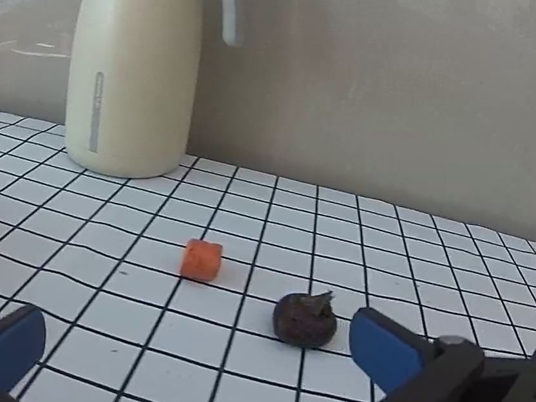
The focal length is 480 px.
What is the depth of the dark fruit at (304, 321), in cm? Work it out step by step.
True span ≈ 3.4 cm
Endpoints: (303, 294), (306, 347)
Span in pixels = sqrt((306 - 303)^2 + (347 - 294)^2) = 53 px
Distance = focal length * true span / span in pixels = 480 * 3.4 / 53 = 30.8 cm
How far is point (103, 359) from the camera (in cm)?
26.4
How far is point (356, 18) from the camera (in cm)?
49.2
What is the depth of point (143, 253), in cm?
37.2
